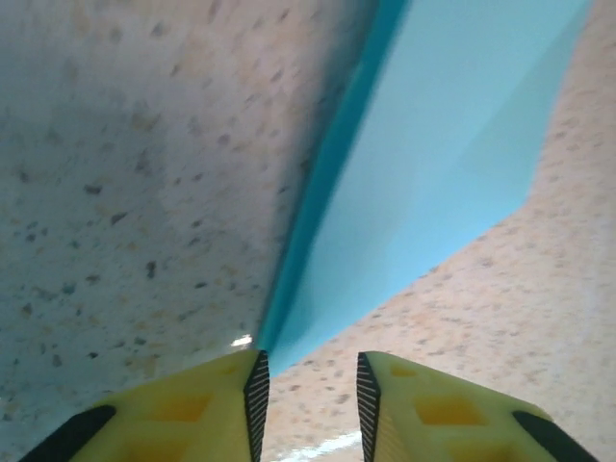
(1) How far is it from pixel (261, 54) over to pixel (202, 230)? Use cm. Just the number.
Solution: 4.6
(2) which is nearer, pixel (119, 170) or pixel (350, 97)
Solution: pixel (119, 170)
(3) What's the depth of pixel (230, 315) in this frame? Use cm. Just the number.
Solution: 10.1
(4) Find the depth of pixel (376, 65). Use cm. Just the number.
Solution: 10.9
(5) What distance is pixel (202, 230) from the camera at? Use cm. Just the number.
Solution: 9.3
